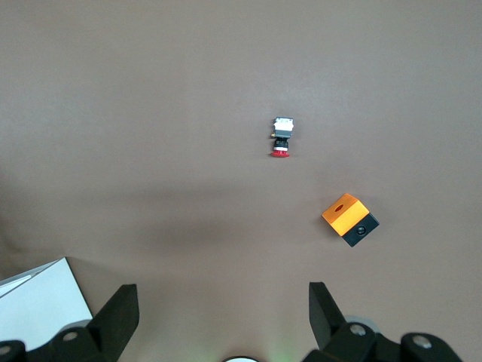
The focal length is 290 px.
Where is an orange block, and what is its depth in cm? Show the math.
Location: (347, 211)
Edge pixels: (331, 225), (359, 201)
Span in the image = √((359 - 331)² + (225 - 201)²) = 37 px
Actual span ≈ 7.0 cm
Distance from the camera = focal length × actual span / span in the image = 290 × 7.0 / 37 = 54.9 cm
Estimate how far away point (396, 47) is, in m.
0.57
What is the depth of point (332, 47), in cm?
57.6
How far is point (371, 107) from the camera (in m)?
0.59
